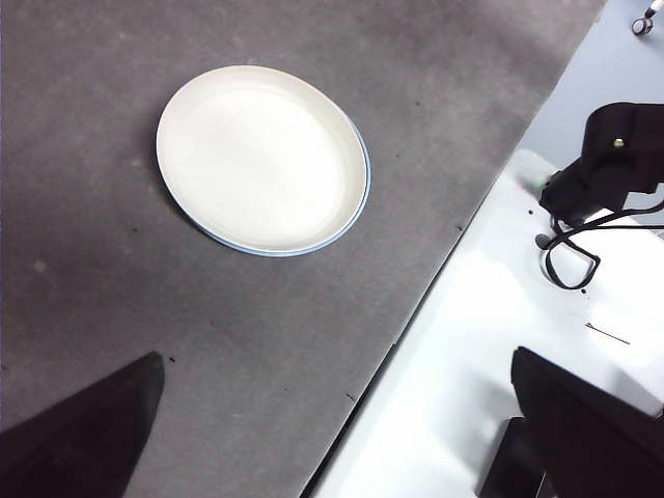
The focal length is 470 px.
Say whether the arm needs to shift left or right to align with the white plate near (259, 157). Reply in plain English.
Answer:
Aligning the TCP with the white plate near (259, 157) requires a shift to the left.
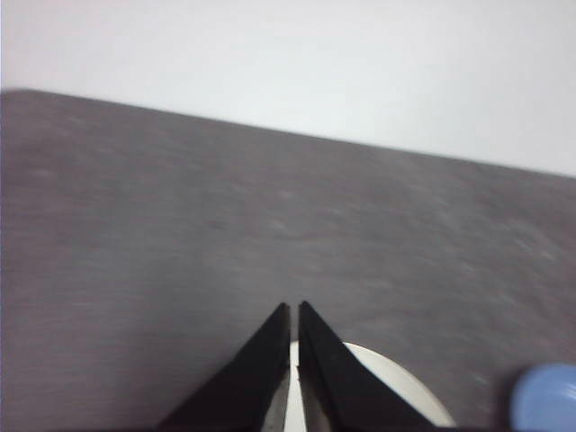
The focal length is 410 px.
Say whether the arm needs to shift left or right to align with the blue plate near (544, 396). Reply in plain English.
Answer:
Aligning the TCP with the blue plate near (544, 396) requires a shift to the right.
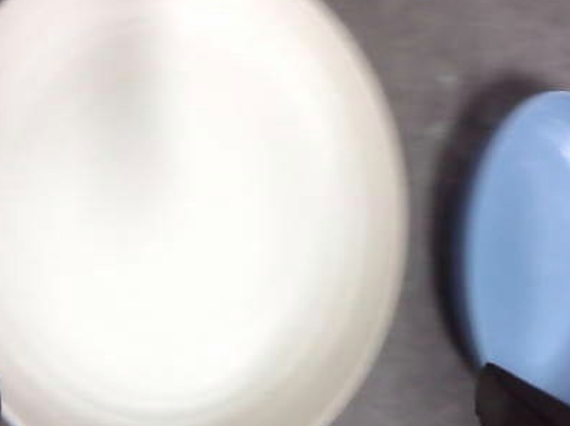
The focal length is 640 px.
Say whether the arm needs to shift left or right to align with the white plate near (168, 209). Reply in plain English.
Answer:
Aligning the TCP with the white plate near (168, 209) requires a shift to the left.
